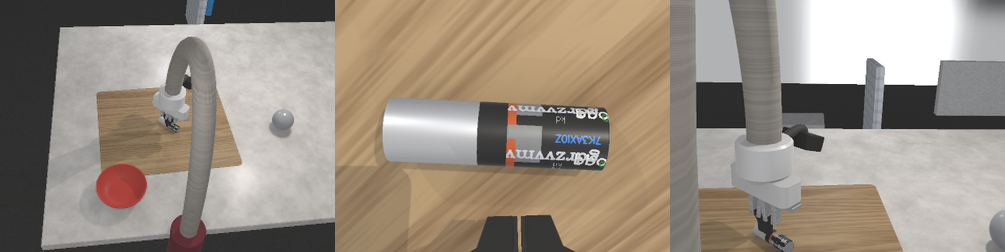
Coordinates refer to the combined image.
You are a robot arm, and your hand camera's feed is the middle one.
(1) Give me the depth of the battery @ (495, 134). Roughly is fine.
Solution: 129mm.
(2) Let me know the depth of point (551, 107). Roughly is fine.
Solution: 135mm.
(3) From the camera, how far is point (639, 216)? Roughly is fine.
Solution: 162mm.
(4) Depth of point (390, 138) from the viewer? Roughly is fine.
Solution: 130mm.
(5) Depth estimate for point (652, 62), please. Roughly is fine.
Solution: 140mm.
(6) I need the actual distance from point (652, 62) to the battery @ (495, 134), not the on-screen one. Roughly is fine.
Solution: 58mm.
